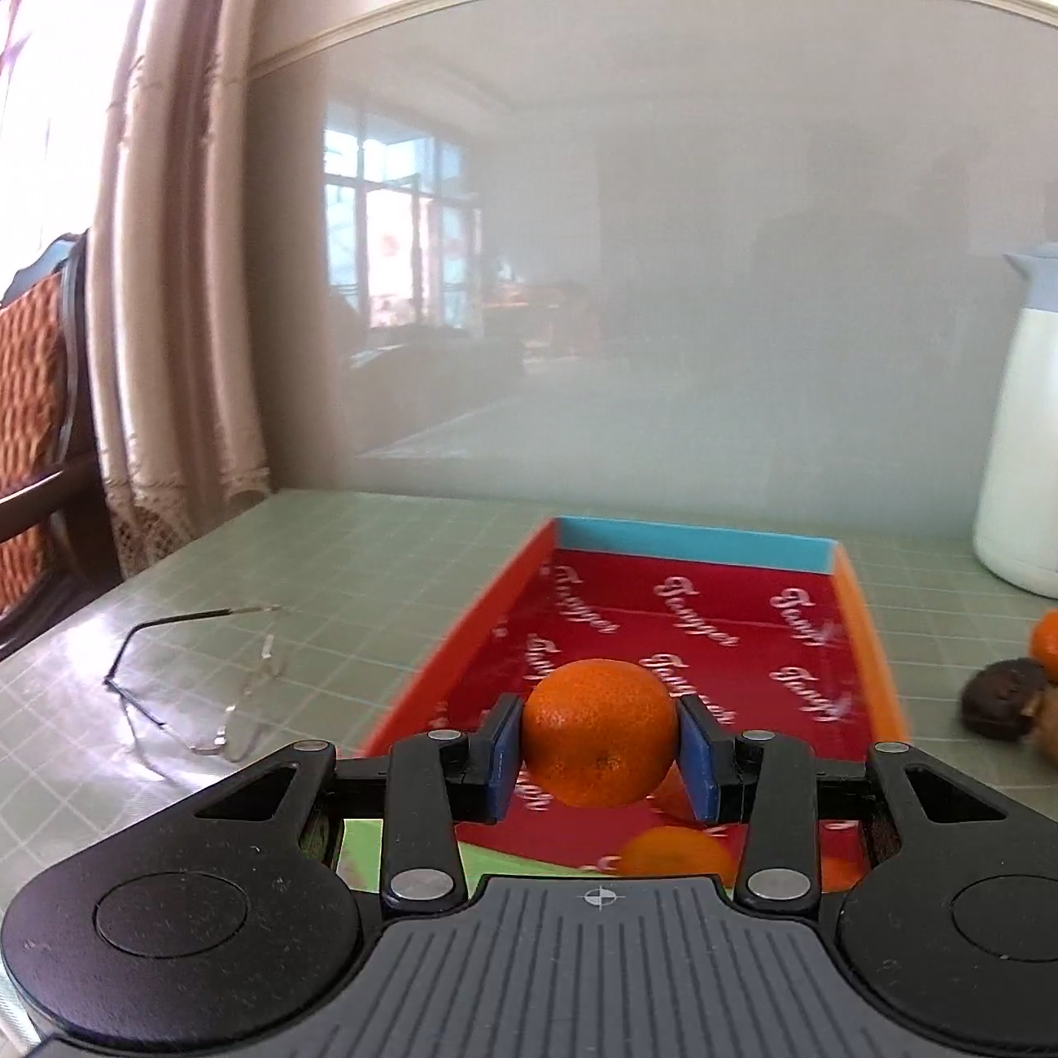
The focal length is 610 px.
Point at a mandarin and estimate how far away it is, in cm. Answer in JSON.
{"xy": [599, 725], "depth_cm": 12.0}
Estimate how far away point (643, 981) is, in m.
0.047
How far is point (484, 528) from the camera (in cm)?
47.6
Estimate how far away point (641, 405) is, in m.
0.520
